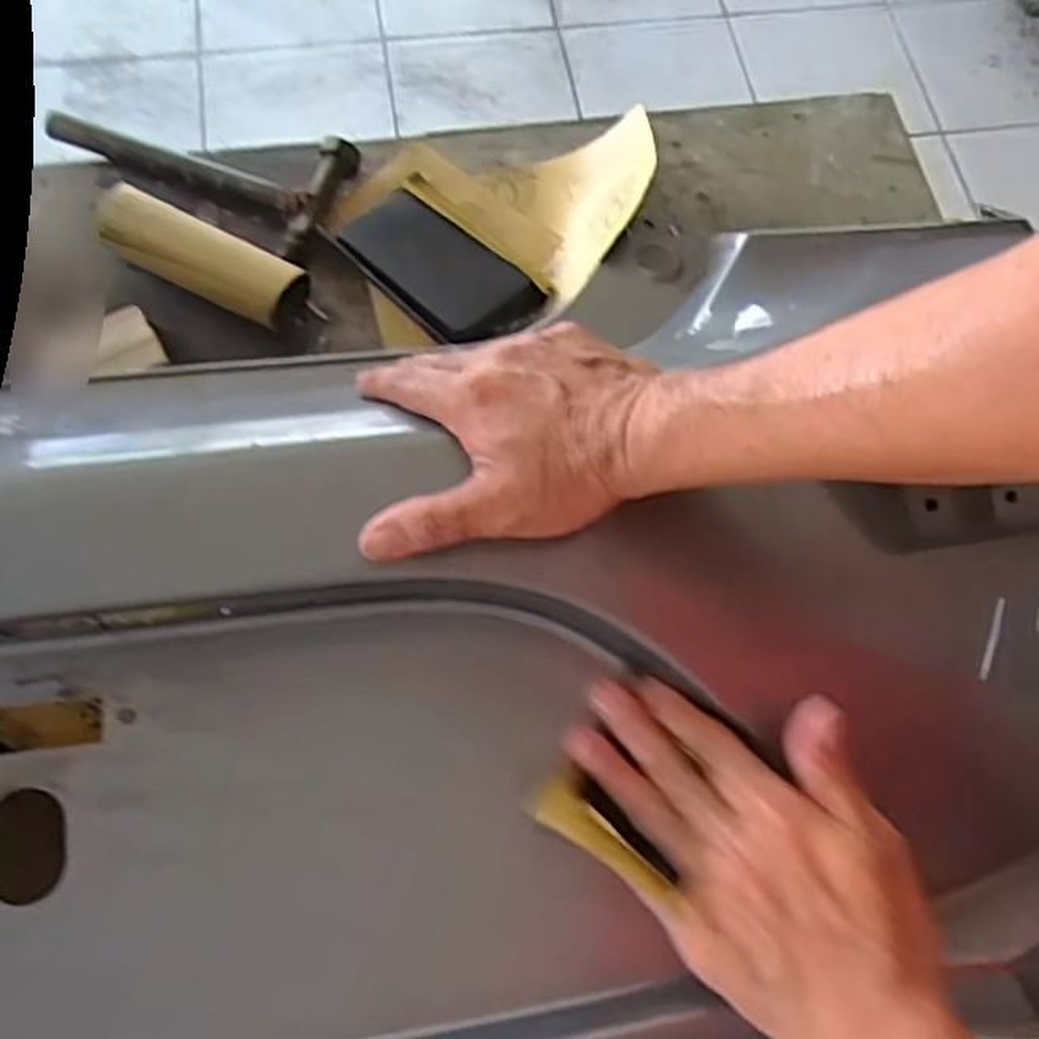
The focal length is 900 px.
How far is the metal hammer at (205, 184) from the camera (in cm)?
64.6
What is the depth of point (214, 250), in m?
0.583
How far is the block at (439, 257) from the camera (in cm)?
61.4
